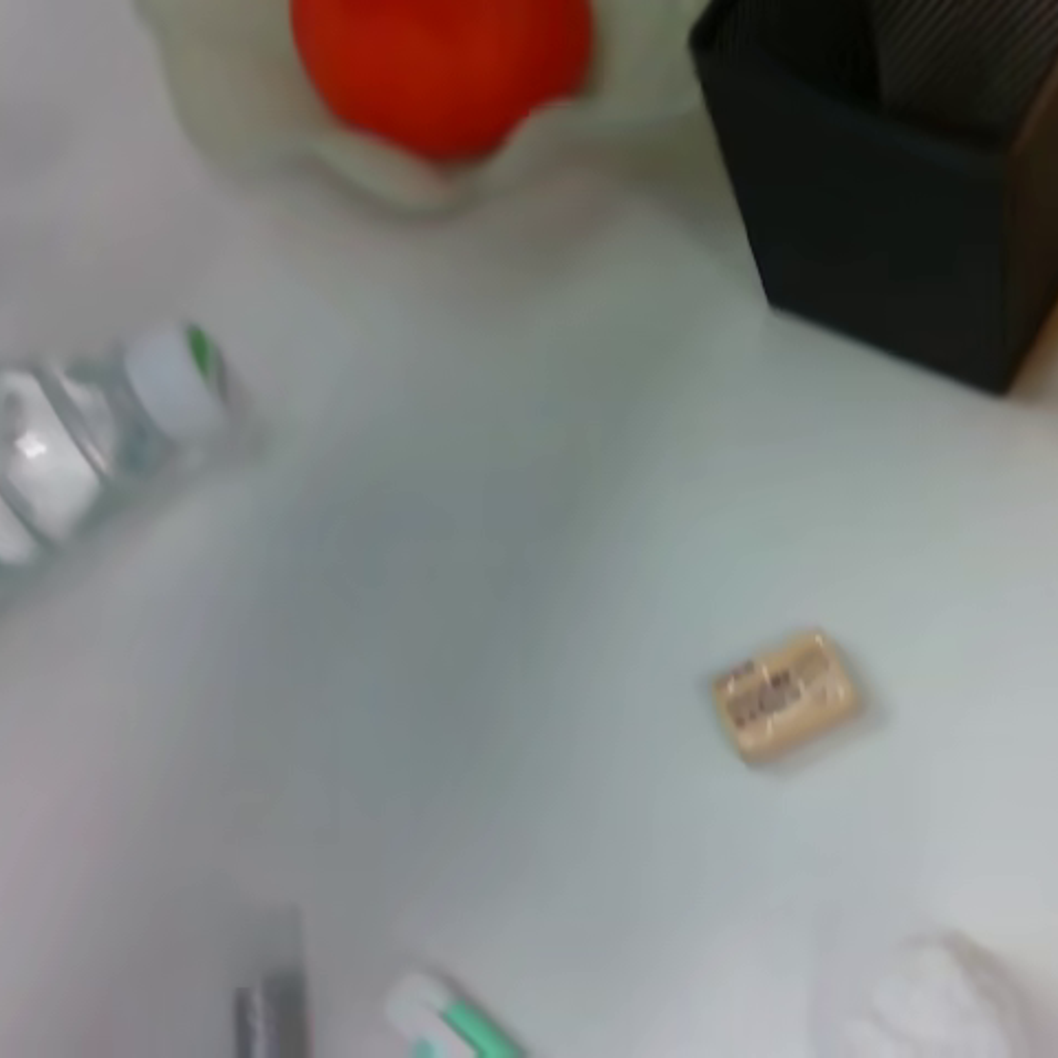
To fit around the eraser, the fingers should spread 24 millimetres.
End to end, the eraser spans about 34 millimetres.
From the viewpoint of this photo, the paper ball is 289 millimetres away.
Looking through the camera, the eraser is about 317 millimetres away.
